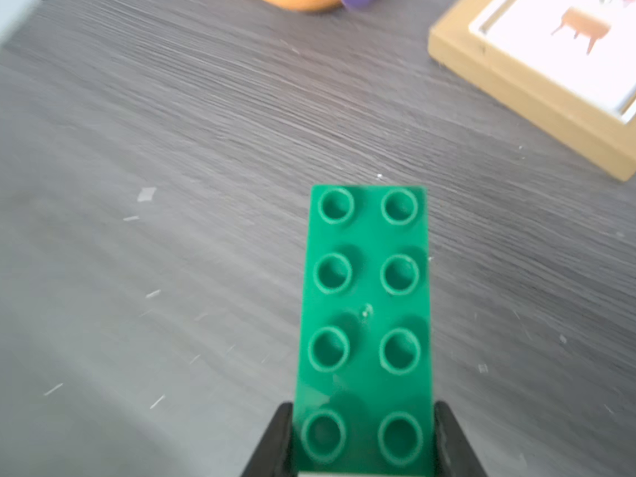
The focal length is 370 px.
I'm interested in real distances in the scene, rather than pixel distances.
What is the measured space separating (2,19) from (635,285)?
22.29 inches

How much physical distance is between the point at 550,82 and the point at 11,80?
43.3cm

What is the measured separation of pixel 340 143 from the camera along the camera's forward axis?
243mm

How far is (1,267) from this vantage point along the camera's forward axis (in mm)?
289

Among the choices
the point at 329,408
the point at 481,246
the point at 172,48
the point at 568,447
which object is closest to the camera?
the point at 329,408

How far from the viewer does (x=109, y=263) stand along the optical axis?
264mm

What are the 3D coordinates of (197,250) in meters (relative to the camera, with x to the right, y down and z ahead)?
(-0.073, 0.006, 0.249)

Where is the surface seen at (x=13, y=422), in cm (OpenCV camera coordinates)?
(-17.2, 9.7, 24.9)

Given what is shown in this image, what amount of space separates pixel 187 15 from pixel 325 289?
0.323 metres

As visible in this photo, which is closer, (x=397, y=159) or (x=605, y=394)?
(x=605, y=394)

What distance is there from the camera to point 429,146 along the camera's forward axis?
225 mm

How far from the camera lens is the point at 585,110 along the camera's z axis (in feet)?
0.600

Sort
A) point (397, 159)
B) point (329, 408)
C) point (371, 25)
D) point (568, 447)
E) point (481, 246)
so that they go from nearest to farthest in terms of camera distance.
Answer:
1. point (329, 408)
2. point (568, 447)
3. point (481, 246)
4. point (397, 159)
5. point (371, 25)

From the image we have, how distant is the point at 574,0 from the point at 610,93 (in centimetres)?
7.3

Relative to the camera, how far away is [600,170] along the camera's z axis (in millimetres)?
192

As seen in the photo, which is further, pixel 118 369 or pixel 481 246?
pixel 118 369

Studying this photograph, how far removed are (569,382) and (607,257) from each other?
64 mm

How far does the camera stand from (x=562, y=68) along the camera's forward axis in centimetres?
19.4

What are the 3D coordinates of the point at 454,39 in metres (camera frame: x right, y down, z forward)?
(0.086, -0.117, 0.218)

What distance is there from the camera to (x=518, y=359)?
179 mm

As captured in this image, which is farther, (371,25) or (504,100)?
(371,25)

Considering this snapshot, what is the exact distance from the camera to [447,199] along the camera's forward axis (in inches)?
8.36

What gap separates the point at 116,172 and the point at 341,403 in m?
0.265
